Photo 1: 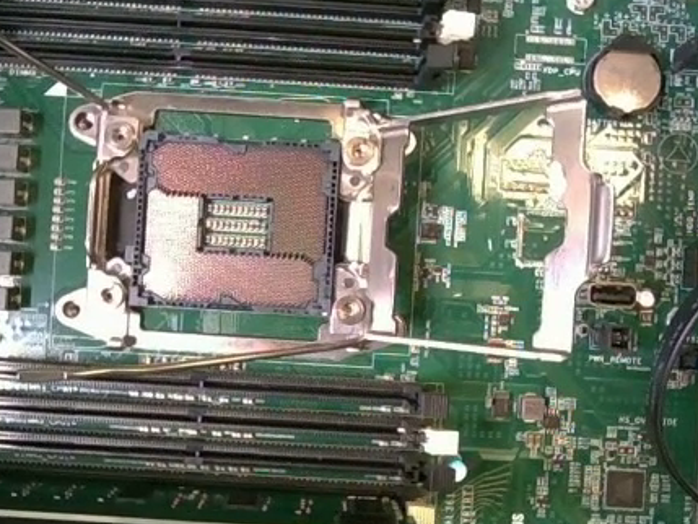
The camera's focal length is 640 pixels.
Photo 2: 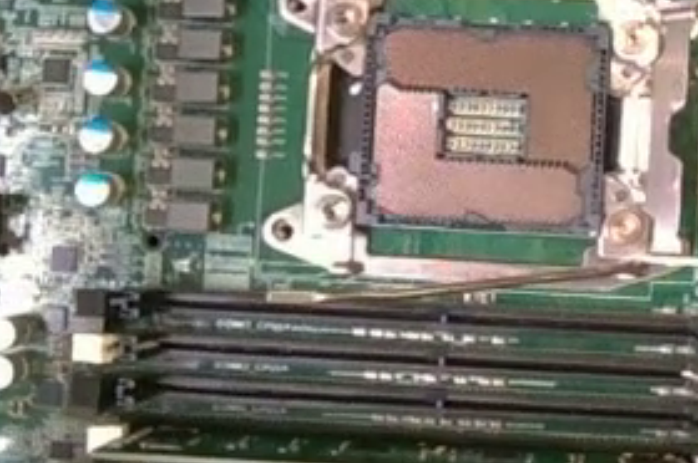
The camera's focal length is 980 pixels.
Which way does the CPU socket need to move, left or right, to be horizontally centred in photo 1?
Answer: right
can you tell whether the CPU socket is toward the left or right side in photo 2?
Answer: right
